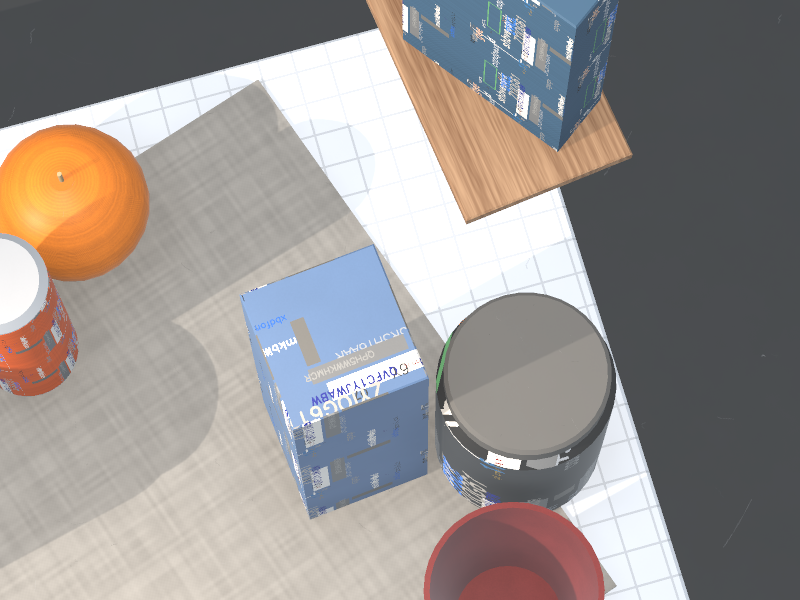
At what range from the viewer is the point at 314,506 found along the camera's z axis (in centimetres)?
143.2

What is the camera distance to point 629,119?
2.492 meters

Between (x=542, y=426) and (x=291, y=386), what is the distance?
0.447 ft

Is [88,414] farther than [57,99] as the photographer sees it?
No

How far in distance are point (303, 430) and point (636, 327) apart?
1.200 meters

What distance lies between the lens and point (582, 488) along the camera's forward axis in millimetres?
1465

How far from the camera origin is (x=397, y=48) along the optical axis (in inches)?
55.94

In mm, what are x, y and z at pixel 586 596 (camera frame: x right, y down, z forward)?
(94, 150, 1383)

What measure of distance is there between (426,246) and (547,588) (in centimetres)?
20.1

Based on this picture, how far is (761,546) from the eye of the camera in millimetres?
2384

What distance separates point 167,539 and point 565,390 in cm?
25.4

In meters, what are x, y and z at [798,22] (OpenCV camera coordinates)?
(0.366, -0.255, 2.517)

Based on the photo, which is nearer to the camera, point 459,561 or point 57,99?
point 459,561

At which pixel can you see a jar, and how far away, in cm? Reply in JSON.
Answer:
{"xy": [523, 401], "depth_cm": 133.0}

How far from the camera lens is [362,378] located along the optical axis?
1264mm

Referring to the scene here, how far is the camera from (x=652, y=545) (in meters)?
1.456

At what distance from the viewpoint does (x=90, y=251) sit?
1439 millimetres

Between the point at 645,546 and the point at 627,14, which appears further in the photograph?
the point at 627,14
